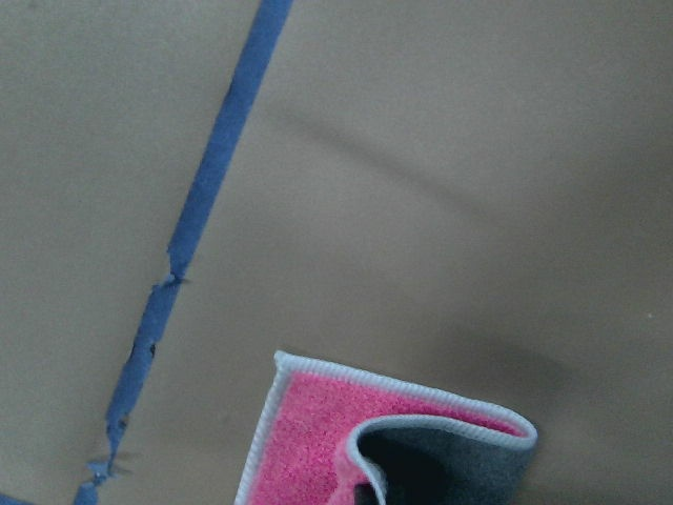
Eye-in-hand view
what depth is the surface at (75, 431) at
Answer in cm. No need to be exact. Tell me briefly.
The camera is separated from the surface at (75, 431) by 21 cm.
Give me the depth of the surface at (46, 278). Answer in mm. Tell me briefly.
The distance from the camera to the surface at (46, 278) is 192 mm.
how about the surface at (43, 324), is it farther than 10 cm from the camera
Yep
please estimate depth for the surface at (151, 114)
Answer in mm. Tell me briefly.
Measured from the camera, the surface at (151, 114) is 178 mm away.
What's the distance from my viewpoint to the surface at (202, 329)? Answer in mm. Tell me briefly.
The distance between the lens and the surface at (202, 329) is 197 mm.
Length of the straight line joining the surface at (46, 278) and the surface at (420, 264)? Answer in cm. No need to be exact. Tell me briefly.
Measured in 3D, the distance from the surface at (46, 278) to the surface at (420, 264) is 15 cm.
